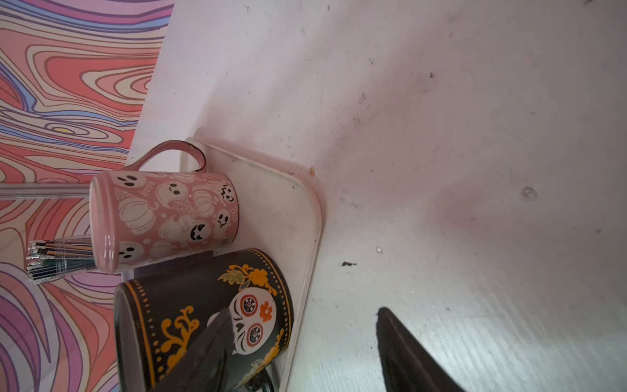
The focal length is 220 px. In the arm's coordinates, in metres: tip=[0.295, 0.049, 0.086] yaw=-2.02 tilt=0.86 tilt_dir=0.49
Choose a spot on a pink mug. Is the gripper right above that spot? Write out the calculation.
Pink mug: pixel (170, 217)
Spot straight below the gripper: (372, 273)
Offset right in the image ≈ -0.154 m
Offset up in the image ≈ 0.032 m
Image right, in the arm's axes = (cos(yaw), sin(yaw)) = (cos(-2.02), sin(-2.02)) = (-0.434, -0.901)
Image up, in the arm's axes = (-sin(yaw), cos(yaw)) = (0.901, -0.434)
Move = offset right · image right + offset up · image up = -0.154 · (-0.434, -0.901) + 0.032 · (0.901, -0.434) = (0.096, 0.125) m
New position = tip + move = (0.295, 0.049) + (0.096, 0.125) = (0.391, 0.174) m
Length of the move = √(0.096² + 0.125²) = 0.158 m
Lined up (within 0.02 m)? 0.158 ≥ 0.02, so no
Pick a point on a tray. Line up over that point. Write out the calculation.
Tray: pixel (288, 203)
Spot straight below the gripper: (372, 273)
Offset right in the image ≈ -0.078 m
Offset up in the image ≈ 0.044 m
Image right, in the arm's axes = (cos(yaw), sin(yaw)) = (cos(-2.02), sin(-2.02)) = (-0.434, -0.901)
Image up, in the arm's axes = (-sin(yaw), cos(yaw)) = (0.901, -0.434)
Move = offset right · image right + offset up · image up = -0.078 · (-0.434, -0.901) + 0.044 · (0.901, -0.434) = (0.073, 0.051) m
New position = tip + move = (0.295, 0.049) + (0.073, 0.051) = (0.368, 0.100) m
Length of the move = √(0.073² + 0.051²) = 0.089 m
Lined up before the move (within 0.02 m)? 0.089 ≥ 0.02, so no
